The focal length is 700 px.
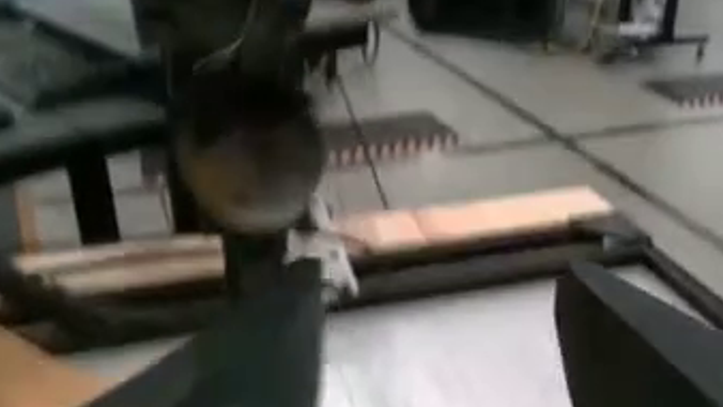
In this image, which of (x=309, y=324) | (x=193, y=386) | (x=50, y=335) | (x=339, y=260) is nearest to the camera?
(x=193, y=386)

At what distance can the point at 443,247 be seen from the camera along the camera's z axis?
0.69 meters

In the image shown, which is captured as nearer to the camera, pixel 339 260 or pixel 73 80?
pixel 339 260

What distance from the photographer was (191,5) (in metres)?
0.17

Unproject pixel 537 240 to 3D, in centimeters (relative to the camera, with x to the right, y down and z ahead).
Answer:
(17.9, 3.7, 70.3)

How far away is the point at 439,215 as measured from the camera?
0.76m

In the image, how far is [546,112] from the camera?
139.17 inches

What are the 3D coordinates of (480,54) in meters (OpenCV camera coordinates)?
(0.792, -0.991, 4.560)

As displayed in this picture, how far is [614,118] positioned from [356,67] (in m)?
1.67

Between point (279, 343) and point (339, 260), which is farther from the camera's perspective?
point (339, 260)

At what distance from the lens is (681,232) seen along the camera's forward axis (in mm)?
2425

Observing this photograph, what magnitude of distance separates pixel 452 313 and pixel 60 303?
1.059ft

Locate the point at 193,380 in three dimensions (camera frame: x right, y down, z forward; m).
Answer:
(-0.016, 0.017, 0.068)

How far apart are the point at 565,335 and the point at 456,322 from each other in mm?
509

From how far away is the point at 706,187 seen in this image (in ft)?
8.97

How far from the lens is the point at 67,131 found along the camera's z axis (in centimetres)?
87.1

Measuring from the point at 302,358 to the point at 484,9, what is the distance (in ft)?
0.49

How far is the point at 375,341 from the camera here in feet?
1.90

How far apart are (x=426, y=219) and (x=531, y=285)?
148 mm

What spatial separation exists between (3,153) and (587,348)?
0.86 m

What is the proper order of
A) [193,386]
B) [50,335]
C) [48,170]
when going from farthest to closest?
[48,170]
[50,335]
[193,386]

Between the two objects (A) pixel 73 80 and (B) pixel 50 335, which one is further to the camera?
(A) pixel 73 80

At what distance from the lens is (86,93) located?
97.6 cm
